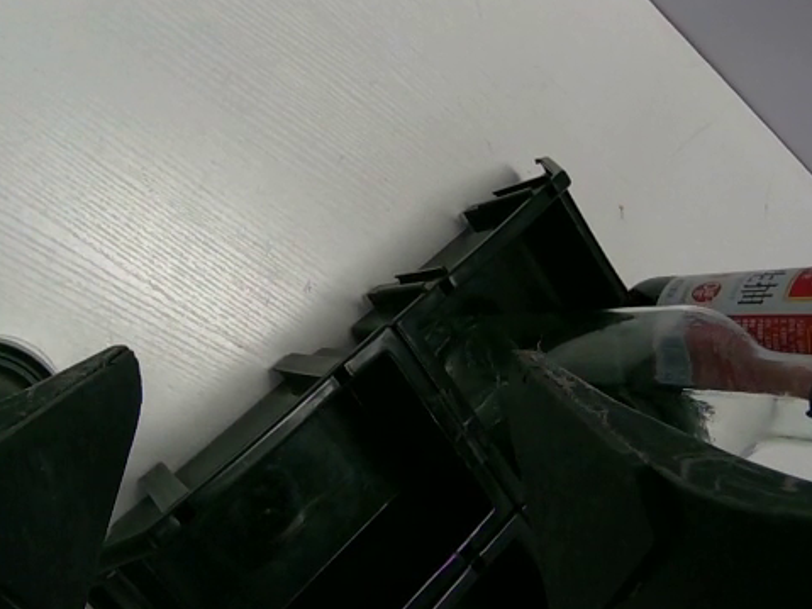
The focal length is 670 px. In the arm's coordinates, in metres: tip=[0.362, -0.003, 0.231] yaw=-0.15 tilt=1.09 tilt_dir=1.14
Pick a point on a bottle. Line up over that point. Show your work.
Bottle: pixel (687, 365)
Spot straight below the gripper: (142, 368)
Gap right in the picture ≈ 0.156 m
Gap up in the picture ≈ 0.001 m
Picture right, in the arm's axes = (cos(yaw), sin(yaw)) = (cos(-0.15), sin(-0.15)) = (0.989, -0.149)
Picture up, in the arm's axes = (-sin(yaw), cos(yaw)) = (0.149, 0.989)
Move = gap right · picture right + gap up · picture up = 0.156 · (0.989, -0.149) + 0.001 · (0.149, 0.989) = (0.154, -0.022) m
New position = tip + move = (0.362, -0.003) + (0.154, -0.022) = (0.516, -0.025) m
Length of the move = √(0.154² + (-0.022)²) = 0.156 m
Lined up before the move (within 0.02 m)? 0.156 ≥ 0.02, so no
